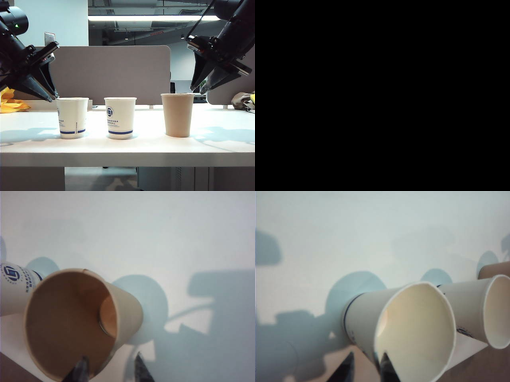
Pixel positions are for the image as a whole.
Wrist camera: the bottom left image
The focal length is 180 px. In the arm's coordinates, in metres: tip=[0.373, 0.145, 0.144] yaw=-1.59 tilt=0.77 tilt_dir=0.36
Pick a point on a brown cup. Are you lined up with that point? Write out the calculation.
Brown cup: pixel (72, 326)
Where the gripper would land, going straight down: (155, 335)
Gap right in the image ≈ -0.066 m
Gap up in the image ≈ 0.009 m
Image right, in the arm's axes = (cos(yaw), sin(yaw)) = (cos(-1.59), sin(-1.59)) = (-0.019, -1.000)
Image up, in the arm's axes = (-sin(yaw), cos(yaw)) = (1.000, -0.019)
Move = gap right × image right + gap up × image up = -0.066 × (-0.019, -1.000) + 0.009 × (1.000, -0.019) = (0.010, 0.066) m
New position = tip + move = (0.373, 0.145) + (0.010, 0.066) = (0.383, 0.211) m
Length of the move = √(0.010² + 0.066²) = 0.067 m
Lined up (within 0.02 m)? 0.067 ≥ 0.02, so no
